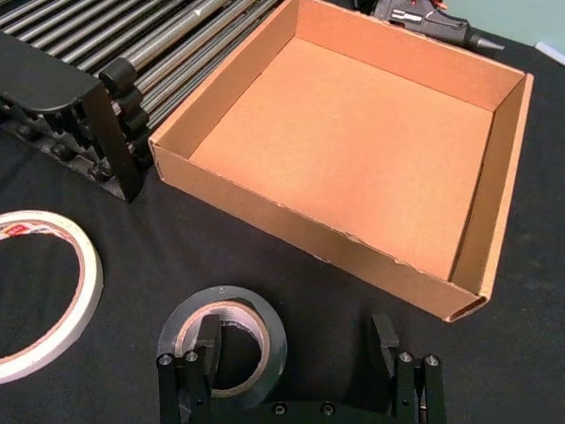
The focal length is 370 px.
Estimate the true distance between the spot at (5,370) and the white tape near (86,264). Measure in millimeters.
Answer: 59 millimeters.
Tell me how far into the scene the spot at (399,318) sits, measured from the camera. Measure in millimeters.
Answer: 208 millimeters.
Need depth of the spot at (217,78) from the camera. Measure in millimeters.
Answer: 250 millimeters.
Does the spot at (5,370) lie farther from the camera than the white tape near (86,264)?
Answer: No.
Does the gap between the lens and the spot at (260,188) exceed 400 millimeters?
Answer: No.
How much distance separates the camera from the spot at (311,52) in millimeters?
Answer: 333 millimeters.
